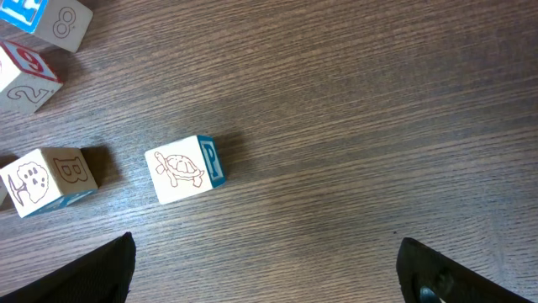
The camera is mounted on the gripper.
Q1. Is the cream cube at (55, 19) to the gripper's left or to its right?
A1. Left.

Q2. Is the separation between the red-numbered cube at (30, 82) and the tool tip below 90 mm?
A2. No.

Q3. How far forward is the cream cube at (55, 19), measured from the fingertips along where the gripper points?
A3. 103 mm.

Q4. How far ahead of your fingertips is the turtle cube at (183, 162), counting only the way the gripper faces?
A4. 54 mm.

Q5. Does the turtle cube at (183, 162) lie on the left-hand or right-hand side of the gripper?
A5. Left.

